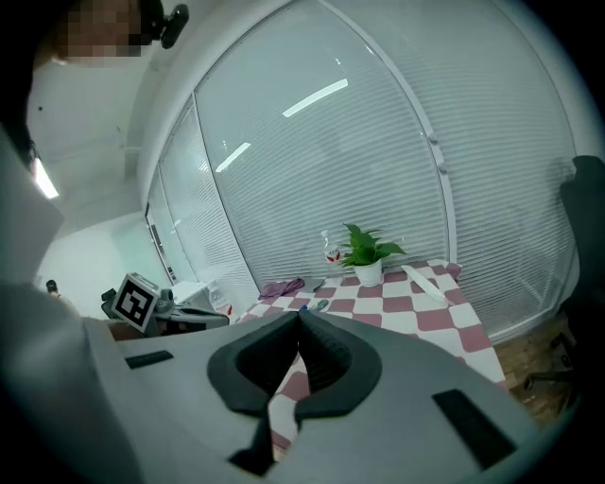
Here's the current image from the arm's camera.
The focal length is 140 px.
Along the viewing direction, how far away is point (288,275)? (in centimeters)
83.1 centimeters
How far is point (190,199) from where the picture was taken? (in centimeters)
107.2 centimeters
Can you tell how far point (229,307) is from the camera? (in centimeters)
40.7 centimeters
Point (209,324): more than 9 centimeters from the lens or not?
yes
